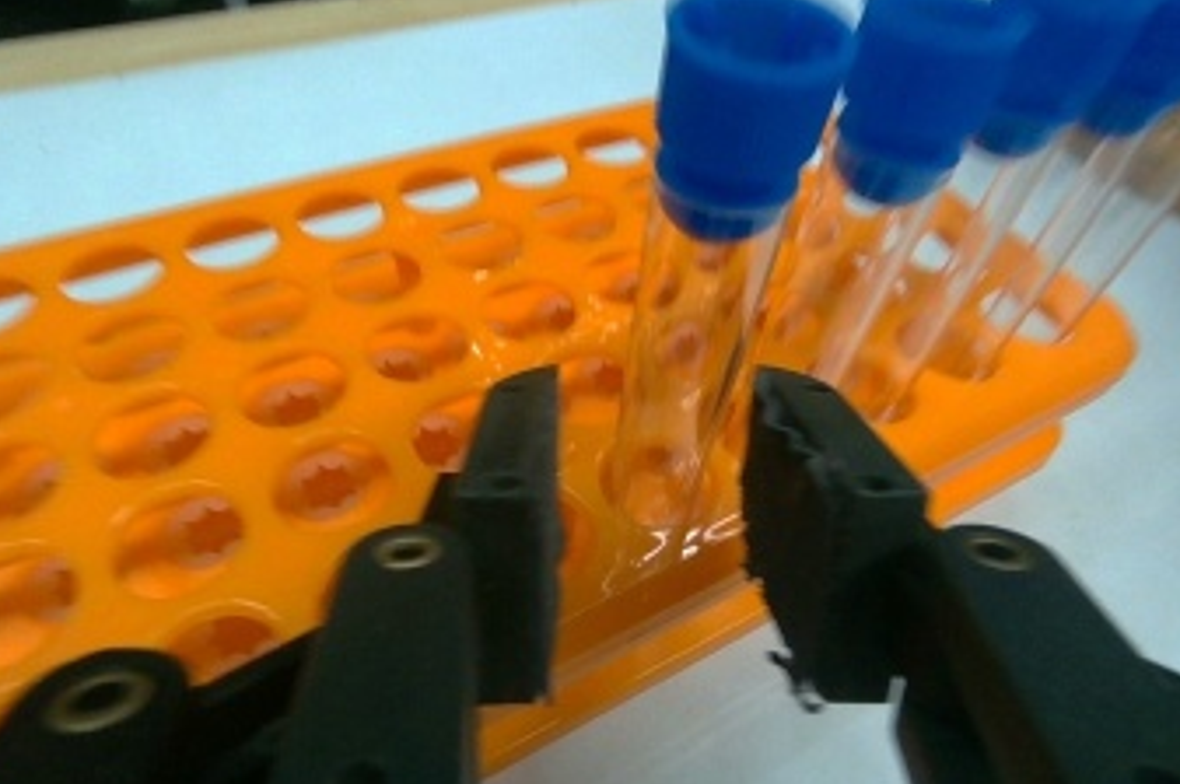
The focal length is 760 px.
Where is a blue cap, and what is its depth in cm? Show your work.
Position in the image: (730, 106)
Endpoints: (661, 105), (824, 123)
Size in pixels = √((824 − 661)² + (123 − 105)²) = 164 px
True size ≈ 1.5 cm
Distance from the camera = focal length × true size / size in pixels = 760 × 1.5 / 164 = 7.0 cm
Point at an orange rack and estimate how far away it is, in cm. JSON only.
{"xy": [166, 397], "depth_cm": 12.7}
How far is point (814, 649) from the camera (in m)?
0.077
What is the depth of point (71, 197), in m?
0.240
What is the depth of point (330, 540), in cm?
11.0
